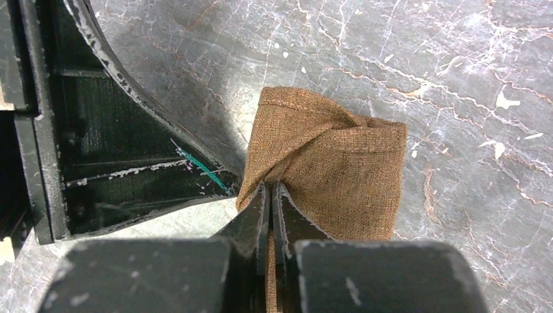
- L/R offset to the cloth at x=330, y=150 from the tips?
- Right: 0.028 metres.
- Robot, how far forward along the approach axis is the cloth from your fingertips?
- 0.005 metres.
